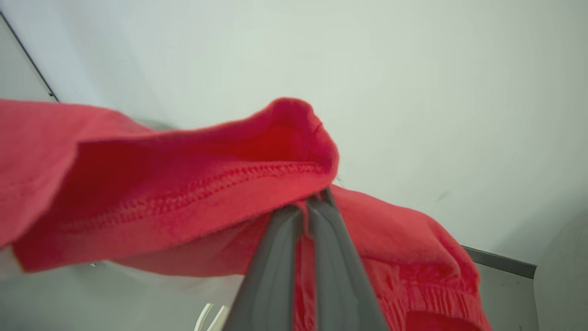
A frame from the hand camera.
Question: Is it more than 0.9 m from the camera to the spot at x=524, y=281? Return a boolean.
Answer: False

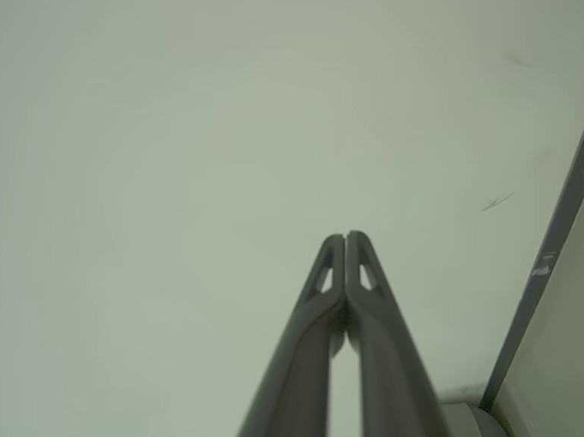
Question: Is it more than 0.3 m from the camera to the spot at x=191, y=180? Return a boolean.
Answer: True

